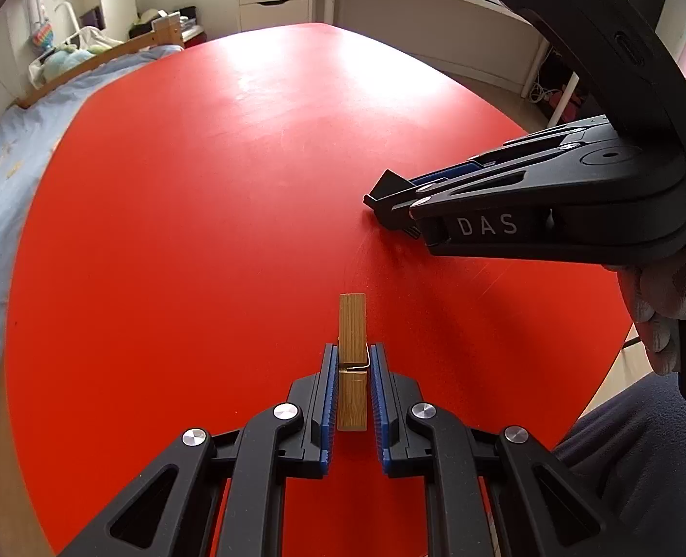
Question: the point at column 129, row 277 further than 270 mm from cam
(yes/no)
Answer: no

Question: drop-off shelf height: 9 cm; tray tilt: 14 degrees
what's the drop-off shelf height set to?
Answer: the drop-off shelf height is set to 9 cm.

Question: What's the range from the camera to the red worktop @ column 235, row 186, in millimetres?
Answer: 184 mm

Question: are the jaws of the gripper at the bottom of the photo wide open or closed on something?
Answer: they're closed on something.

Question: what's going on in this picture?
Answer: a black gripper with blue pads is holding a small wooden item over a red table, while a hand holds another black gripper off to the right.

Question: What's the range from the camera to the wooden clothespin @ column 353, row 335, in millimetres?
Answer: 123 mm

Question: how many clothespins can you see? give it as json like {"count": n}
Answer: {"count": 1}

